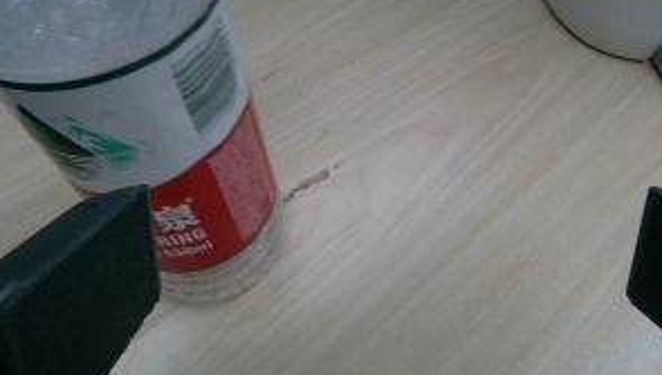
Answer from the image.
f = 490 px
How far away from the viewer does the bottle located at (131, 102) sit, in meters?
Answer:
Approximately 0.113 meters
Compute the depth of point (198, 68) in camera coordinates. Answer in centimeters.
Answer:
Approximately 12.0 centimeters
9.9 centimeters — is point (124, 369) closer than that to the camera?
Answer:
No
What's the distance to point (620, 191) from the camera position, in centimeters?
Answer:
Approximately 23.1 centimeters
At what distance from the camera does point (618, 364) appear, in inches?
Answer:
Approximately 7.2 inches
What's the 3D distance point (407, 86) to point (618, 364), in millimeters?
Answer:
Approximately 175 millimeters
